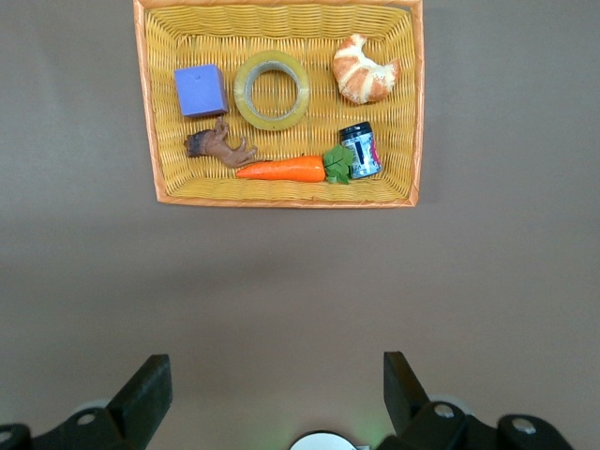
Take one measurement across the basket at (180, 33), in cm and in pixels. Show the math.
Physical size ≈ 39.3 cm
Edge pixels: (144, 104), (423, 104)
Size in pixels = 423 - 144 = 279 px
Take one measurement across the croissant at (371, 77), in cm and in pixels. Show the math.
Physical size ≈ 9.5 cm
Edge pixels: (336, 54), (391, 90)
Size in pixels = sqrt((391 - 336)^2 + (90 - 54)^2) = 66 px
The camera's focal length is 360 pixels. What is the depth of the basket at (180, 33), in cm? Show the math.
Distance from the camera = focal length * physical size / size in pixels = 360 * 39.3 / 279 = 50.7 cm
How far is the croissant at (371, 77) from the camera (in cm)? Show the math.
Distance from the camera = focal length * physical size / size in pixels = 360 * 9.5 / 66 = 51.8 cm
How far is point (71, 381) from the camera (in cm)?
67.7
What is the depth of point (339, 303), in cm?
63.6
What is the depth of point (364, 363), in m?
0.657
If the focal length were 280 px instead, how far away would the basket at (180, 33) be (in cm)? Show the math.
Distance from the camera = focal length * physical size / size in pixels = 280 * 39.3 / 279 = 39.4 cm
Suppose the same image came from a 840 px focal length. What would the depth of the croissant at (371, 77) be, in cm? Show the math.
Distance from the camera = focal length * physical size / size in pixels = 840 * 9.5 / 66 = 120.9 cm
